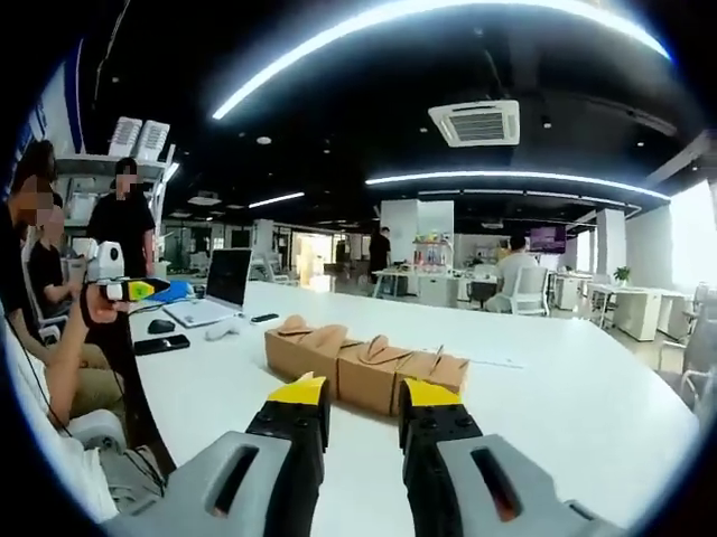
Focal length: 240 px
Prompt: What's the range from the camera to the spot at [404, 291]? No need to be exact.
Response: The spot at [404, 291] lies at roughly 4.7 m from the camera.

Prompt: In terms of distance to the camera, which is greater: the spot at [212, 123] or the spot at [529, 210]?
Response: Looking at the spot at [212, 123] and the spot at [529, 210], the one further back is the spot at [529, 210].

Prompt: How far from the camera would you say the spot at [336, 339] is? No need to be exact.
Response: From the lens, the spot at [336, 339] is about 0.4 m away.

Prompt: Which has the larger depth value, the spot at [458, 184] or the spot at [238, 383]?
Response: Depth comparison of the spot at [458, 184] and the spot at [238, 383]: the farther is the spot at [458, 184].

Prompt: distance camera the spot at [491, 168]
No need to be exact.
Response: The z-distance from the camera to the spot at [491, 168] is 3.3 m.

